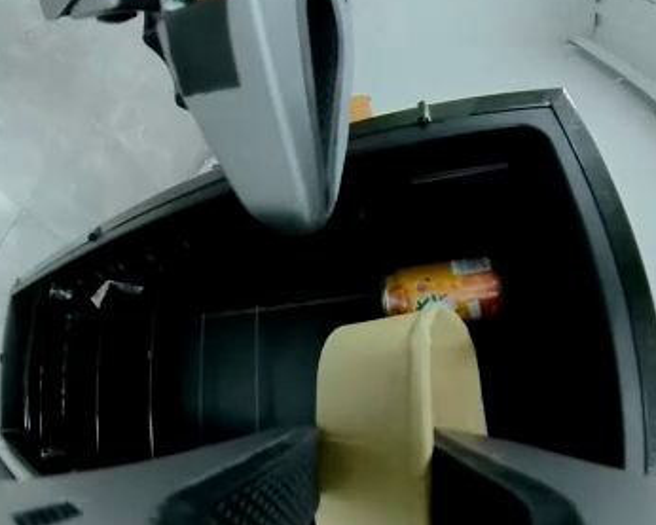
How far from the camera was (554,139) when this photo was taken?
0.144 metres

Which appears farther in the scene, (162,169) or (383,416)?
(162,169)

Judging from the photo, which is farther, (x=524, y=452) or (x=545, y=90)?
(x=545, y=90)

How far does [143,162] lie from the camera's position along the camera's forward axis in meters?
1.017

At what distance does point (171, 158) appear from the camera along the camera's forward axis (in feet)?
3.737

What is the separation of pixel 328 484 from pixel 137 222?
30.3 cm

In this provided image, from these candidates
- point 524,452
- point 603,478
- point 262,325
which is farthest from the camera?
point 262,325

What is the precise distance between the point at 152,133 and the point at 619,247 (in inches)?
54.69

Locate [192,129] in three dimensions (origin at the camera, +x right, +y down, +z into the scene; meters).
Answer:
(-0.637, -0.619, 1.244)

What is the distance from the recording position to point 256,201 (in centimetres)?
9.3

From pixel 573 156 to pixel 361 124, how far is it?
0.482 feet

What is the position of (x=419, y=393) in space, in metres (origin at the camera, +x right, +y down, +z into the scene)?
(0.031, 0.045, 0.089)

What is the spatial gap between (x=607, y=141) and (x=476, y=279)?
1.970 metres

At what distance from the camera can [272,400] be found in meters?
0.470

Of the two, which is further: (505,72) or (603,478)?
(505,72)

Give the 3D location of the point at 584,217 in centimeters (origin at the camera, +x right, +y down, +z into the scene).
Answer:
(14.2, -2.9, 12.4)

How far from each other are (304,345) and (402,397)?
1.338ft

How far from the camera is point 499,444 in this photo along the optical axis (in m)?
0.068

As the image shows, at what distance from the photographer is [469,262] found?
248 millimetres

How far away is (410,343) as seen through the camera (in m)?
0.099

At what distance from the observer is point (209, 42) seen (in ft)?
0.197

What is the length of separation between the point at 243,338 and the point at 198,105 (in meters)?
0.506

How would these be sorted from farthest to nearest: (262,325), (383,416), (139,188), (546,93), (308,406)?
1. (139,188)
2. (262,325)
3. (308,406)
4. (546,93)
5. (383,416)
